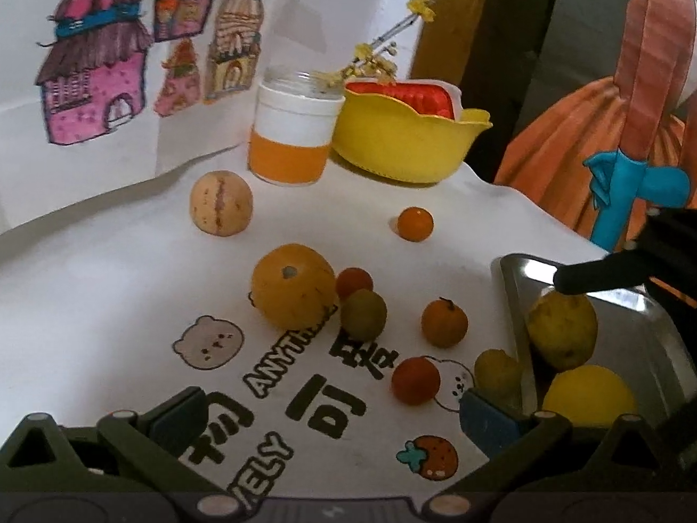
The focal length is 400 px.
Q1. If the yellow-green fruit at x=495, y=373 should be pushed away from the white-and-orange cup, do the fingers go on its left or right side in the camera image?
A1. left

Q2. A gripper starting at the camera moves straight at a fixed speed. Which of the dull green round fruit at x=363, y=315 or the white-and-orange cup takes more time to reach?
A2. the white-and-orange cup

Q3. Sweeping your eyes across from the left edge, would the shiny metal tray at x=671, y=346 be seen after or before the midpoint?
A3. after

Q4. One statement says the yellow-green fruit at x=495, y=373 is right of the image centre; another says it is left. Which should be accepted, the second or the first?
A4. the first

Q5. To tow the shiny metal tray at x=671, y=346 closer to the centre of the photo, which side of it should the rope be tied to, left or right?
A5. left

